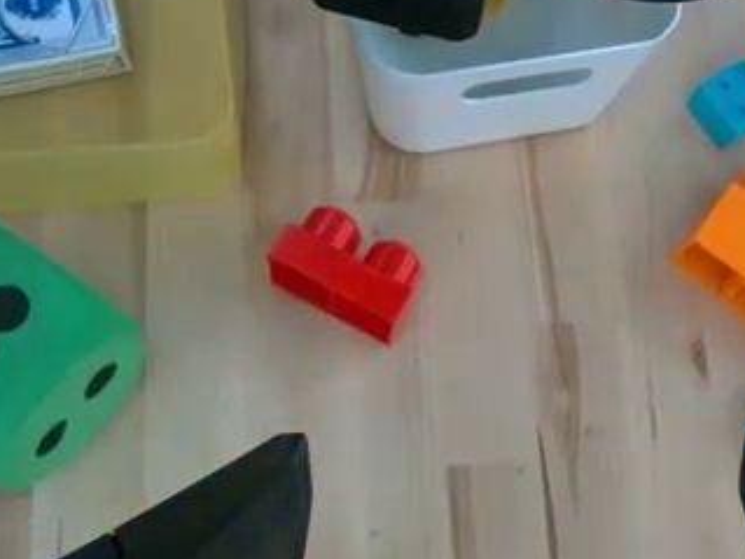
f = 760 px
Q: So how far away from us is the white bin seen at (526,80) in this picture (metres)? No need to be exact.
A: Approximately 0.32 m.
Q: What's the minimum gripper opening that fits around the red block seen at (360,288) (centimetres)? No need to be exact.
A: Approximately 6 cm.
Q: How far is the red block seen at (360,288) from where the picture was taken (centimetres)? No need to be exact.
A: Approximately 33 cm.
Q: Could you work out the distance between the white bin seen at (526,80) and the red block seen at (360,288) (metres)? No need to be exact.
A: Approximately 0.11 m.
